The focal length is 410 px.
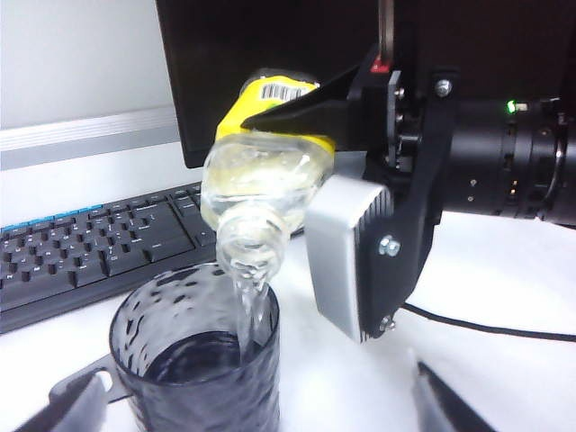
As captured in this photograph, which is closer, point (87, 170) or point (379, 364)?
point (379, 364)

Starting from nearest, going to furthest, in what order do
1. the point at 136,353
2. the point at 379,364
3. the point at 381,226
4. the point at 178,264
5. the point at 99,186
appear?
the point at 381,226
the point at 136,353
the point at 379,364
the point at 178,264
the point at 99,186

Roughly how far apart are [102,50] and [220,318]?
0.30m

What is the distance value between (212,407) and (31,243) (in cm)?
28.8

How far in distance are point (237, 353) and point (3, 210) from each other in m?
0.30

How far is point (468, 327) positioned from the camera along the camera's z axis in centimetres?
31.0

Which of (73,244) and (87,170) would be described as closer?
(73,244)

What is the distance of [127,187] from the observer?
43.9 cm

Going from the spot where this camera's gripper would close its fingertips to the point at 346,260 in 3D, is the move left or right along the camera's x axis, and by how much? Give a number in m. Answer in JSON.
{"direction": "right", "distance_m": 0.026}

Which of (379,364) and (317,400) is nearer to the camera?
(317,400)

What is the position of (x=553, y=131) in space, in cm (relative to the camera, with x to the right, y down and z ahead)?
(10.3, -3.4, 16.3)

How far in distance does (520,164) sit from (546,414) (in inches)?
6.94

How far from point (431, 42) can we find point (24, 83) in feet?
1.27

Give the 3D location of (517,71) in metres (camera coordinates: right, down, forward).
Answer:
(0.261, -0.172, 0.484)

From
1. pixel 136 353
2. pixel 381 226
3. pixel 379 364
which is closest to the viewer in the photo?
pixel 381 226

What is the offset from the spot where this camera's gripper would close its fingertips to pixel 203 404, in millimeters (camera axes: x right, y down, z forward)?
(-28, 38, 71)

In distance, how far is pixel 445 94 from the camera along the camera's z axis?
16.6 cm

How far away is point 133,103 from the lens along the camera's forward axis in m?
0.42

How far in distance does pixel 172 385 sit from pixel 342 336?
167mm

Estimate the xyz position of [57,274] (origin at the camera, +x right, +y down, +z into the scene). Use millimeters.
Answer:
(-192, 46, 331)

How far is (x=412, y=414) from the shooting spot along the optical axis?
250 millimetres

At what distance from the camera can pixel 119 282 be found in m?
0.33

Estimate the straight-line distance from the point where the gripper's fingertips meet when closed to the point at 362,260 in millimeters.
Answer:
58

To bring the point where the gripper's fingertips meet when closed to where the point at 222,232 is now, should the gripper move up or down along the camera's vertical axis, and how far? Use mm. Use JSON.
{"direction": "up", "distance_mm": 31}

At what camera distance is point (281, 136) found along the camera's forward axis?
0.646 ft

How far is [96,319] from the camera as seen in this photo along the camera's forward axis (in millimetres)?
318

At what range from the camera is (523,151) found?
0.541 feet
